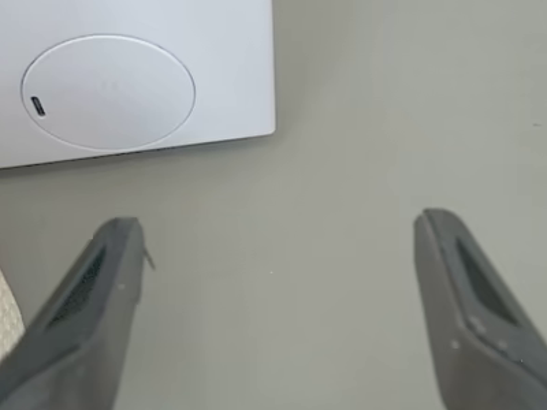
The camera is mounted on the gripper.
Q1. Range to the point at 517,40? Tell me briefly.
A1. The point at 517,40 sits about 55.6 centimetres away.

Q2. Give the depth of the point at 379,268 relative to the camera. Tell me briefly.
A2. Close to 46.5 centimetres.

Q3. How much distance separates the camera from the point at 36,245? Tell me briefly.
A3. I'd estimate 48.3 centimetres.

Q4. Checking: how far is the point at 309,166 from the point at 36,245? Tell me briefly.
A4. Around 20.7 centimetres, point to point.

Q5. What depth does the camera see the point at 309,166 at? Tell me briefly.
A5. I'd say 51.1 centimetres.

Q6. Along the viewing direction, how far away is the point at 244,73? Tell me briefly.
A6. I'd say 46.4 centimetres.

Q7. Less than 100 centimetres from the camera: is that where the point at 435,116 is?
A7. Yes.

